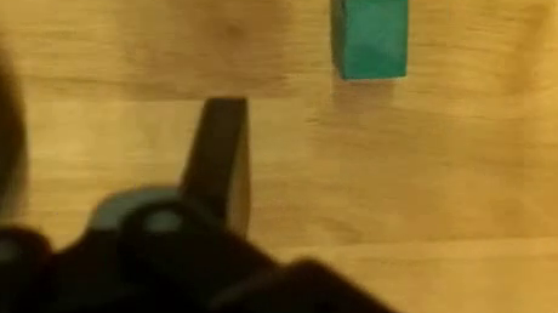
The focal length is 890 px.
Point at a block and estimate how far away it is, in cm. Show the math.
Location: (370, 5)
Opposite edges: (331, 28), (408, 28)
Size in pixels = 408 - 331 = 77 px
Physical size ~ 3.4 cm
Distance = focal length * physical size / size in pixels = 890 * 3.4 / 77 = 39.3 cm
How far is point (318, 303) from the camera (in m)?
0.090
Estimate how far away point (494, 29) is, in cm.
41.5
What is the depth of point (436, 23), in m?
0.412
